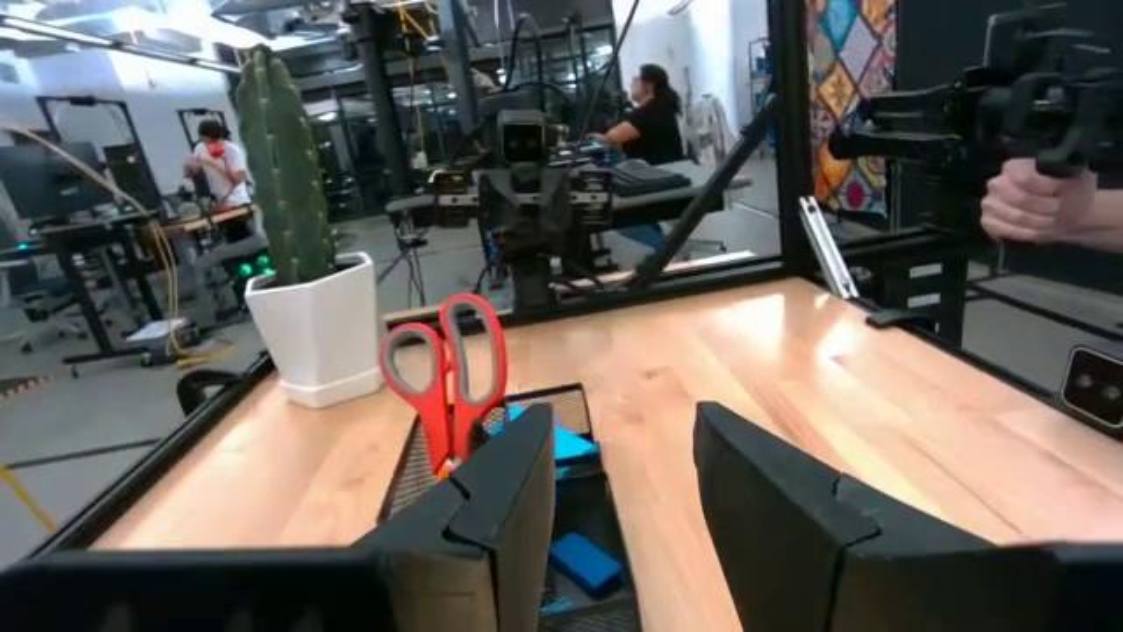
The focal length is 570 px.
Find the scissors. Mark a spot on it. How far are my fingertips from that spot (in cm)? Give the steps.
Where the fingertips would meet: pixel (618, 421), depth: about 11.0 cm
Scissors: pixel (450, 427), depth: about 32.6 cm
Forward = object depth - fingertip depth = 32.6 - 11.0 = 21.6 cm
Right of the fingertips: about -7.7 cm
Down from the fingertips: about 4.1 cm
Total distance = sqrt(forward^2 + right^2 + down^2) = sqrt(21.6^2 + (-7.7)^2 + 4.1^2) = 23.3 cm
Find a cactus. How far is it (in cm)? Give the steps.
Location: (274, 129)
Edges: (251, 172), (316, 156)
Size in pixels = sqrt((316 - 251)^2 + (172 - 156)^2) = 67 px
Actual size: about 6.8 cm
Distance from the camera = focal length * actual size / size in pixels = 570 * 6.8 / 67 = 57.9 cm
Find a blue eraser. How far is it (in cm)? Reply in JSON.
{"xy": [583, 562], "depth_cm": 32.5}
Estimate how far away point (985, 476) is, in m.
0.349
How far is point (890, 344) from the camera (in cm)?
55.0
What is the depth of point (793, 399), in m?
0.485
